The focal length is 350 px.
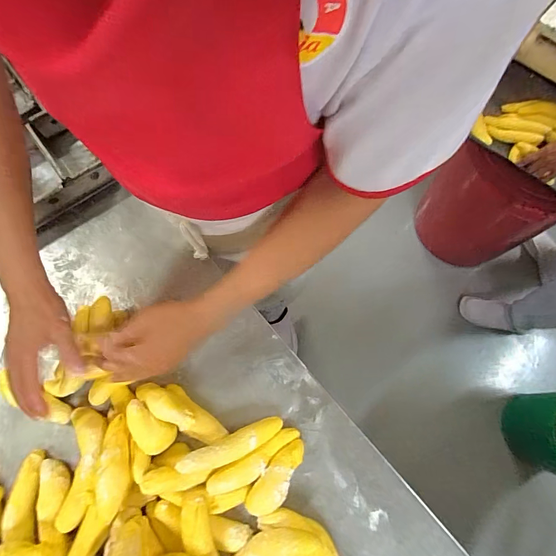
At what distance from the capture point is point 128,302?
56.1cm

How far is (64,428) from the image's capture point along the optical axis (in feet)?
1.701

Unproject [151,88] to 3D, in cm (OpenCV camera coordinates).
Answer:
(-7.7, -11.5, 21.4)

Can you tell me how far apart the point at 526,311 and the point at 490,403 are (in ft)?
1.203

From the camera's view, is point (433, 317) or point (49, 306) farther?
point (433, 317)

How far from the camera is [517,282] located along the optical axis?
1395mm

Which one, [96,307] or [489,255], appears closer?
[96,307]

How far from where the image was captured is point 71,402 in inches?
20.24

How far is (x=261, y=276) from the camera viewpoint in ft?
1.417

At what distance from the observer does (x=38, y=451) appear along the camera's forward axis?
487 millimetres

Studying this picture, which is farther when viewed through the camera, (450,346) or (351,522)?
(450,346)

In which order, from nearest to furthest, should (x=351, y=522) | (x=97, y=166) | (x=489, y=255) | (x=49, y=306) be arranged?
(x=49, y=306)
(x=351, y=522)
(x=97, y=166)
(x=489, y=255)

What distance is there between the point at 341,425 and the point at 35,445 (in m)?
0.439

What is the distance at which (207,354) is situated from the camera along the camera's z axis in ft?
1.738

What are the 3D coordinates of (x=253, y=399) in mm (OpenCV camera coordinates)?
(-36, 178, 515)

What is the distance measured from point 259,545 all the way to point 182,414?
0.188 metres

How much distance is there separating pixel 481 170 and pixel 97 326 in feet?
3.539

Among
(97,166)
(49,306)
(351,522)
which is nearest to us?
(49,306)

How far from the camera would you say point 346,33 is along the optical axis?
0.635 ft

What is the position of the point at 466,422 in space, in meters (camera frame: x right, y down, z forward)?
(0.729, 0.558, 1.363)

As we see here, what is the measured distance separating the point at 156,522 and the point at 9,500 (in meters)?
0.196

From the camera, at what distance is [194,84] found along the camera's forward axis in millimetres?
211

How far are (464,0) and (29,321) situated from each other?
0.493 meters
